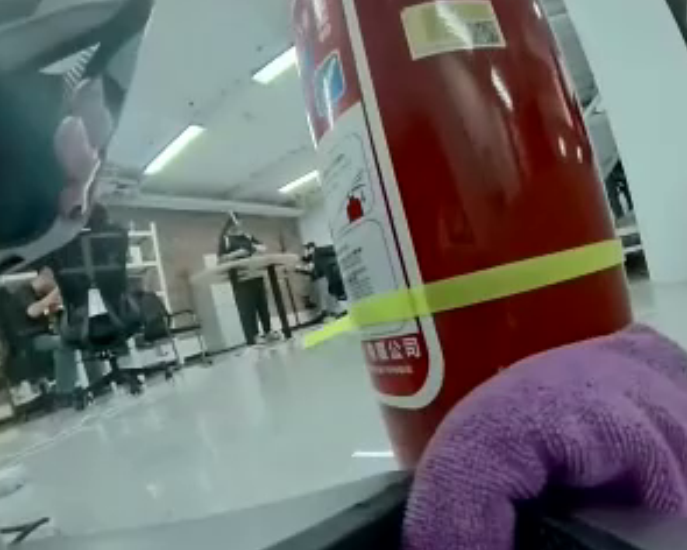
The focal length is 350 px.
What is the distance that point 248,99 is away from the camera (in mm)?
4289

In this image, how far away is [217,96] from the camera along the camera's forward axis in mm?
4119

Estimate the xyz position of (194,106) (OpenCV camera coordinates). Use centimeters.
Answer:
(-186.9, -199.2, 418.4)

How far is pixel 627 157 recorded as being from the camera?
0.769 meters

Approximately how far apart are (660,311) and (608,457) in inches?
25.81

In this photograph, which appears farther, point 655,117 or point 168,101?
point 168,101

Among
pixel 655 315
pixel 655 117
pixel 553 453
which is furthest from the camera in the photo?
pixel 655 117

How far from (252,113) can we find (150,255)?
2.415 metres

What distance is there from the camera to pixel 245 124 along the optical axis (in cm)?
485.7

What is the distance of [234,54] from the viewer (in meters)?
3.474

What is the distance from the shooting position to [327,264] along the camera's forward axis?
4.976 meters

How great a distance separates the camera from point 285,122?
5.014 m

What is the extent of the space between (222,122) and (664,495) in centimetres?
533.7

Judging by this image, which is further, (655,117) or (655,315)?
(655,117)

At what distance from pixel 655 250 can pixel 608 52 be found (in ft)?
2.010

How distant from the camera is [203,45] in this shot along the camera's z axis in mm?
3255

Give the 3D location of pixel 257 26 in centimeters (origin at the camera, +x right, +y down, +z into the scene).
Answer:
(-95.4, -234.2, 316.0)
